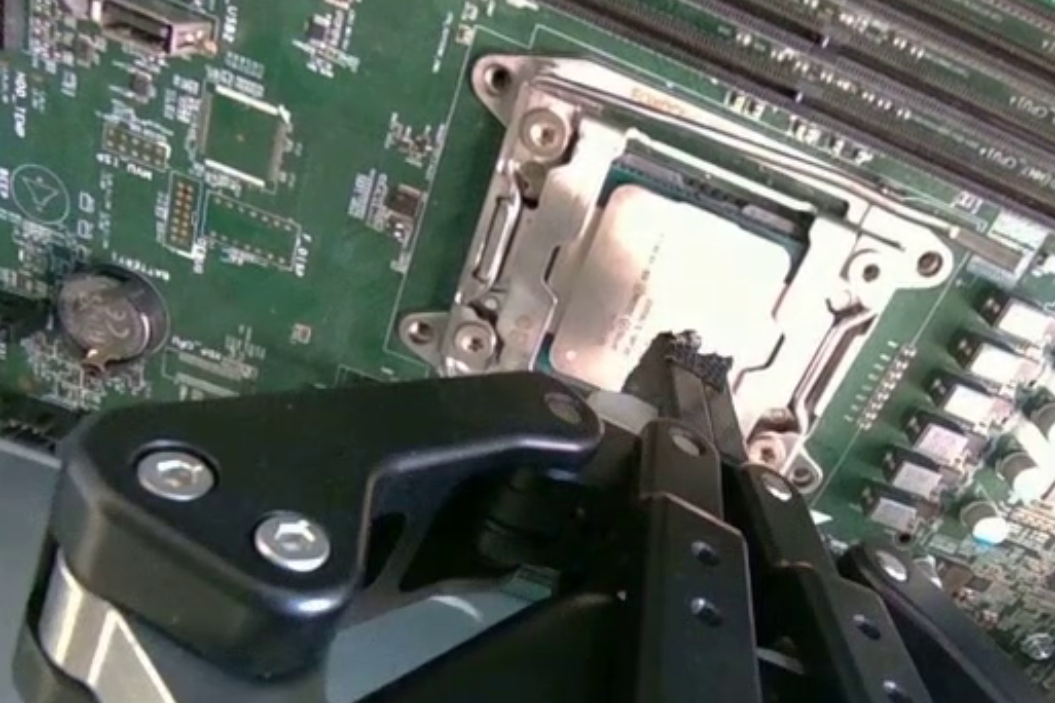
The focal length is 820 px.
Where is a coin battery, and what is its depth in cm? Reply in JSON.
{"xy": [110, 319], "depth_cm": 17.7}
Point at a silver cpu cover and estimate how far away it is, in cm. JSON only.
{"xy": [833, 311], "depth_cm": 16.9}
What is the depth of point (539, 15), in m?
0.15
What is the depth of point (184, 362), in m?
0.19
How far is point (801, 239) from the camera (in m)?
0.16
